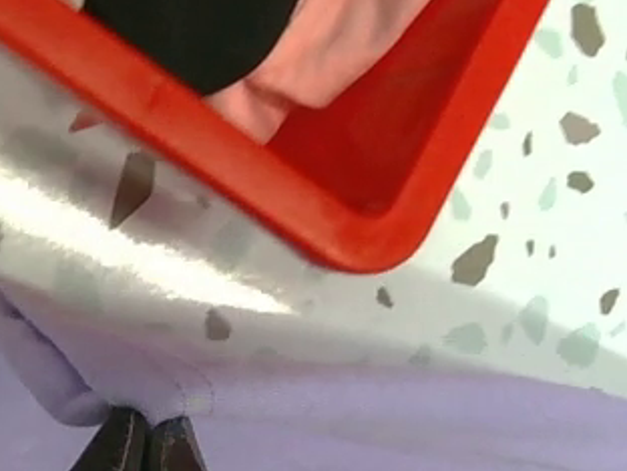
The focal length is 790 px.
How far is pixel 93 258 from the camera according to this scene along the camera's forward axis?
0.229 metres

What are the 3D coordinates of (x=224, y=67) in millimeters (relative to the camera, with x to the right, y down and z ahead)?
(-23, -42, 202)

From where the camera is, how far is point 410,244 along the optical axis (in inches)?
7.48

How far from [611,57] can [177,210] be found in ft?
0.636

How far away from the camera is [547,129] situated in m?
0.320

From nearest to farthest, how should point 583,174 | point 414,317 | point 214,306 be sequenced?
point 214,306, point 414,317, point 583,174

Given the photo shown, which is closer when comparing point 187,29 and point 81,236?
point 187,29

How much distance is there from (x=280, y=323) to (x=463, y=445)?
0.095 meters

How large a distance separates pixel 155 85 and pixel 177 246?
3.69 inches

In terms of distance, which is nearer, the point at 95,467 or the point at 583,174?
the point at 95,467

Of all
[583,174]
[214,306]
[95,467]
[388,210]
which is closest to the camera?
[95,467]

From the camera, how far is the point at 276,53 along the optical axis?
220 mm

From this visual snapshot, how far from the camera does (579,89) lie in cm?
32.8

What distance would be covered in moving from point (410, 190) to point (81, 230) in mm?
99

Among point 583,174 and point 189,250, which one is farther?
point 583,174

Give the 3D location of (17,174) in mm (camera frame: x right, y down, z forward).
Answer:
(-85, -18, 217)

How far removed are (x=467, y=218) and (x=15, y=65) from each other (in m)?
0.170

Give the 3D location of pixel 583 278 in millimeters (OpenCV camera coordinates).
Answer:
(107, 18, 334)

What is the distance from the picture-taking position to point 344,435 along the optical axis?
0.918 ft

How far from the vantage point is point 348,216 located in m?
0.181

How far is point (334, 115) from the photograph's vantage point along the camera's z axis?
226 mm

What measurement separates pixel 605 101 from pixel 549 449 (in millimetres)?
140

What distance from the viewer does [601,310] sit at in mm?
340
